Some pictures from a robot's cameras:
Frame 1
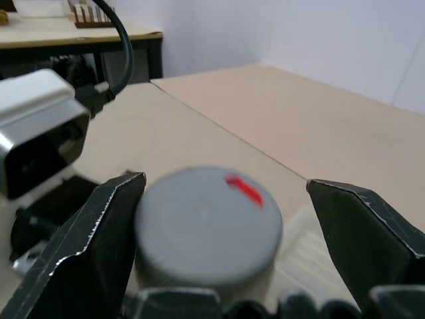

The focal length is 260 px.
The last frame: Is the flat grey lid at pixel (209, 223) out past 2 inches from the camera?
yep
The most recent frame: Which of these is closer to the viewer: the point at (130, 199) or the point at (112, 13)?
the point at (130, 199)
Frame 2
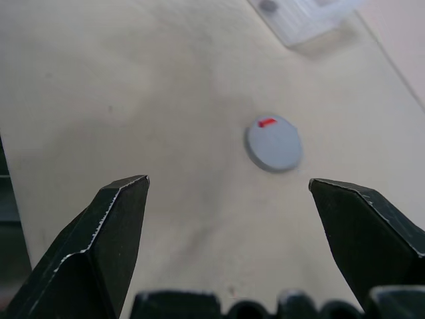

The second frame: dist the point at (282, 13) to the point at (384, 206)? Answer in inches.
about 10.5 inches
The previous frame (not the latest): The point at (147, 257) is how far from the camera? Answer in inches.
about 2.9 inches
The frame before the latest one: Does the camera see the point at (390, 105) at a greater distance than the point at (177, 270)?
yep
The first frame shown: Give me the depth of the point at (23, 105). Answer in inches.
about 4.4 inches
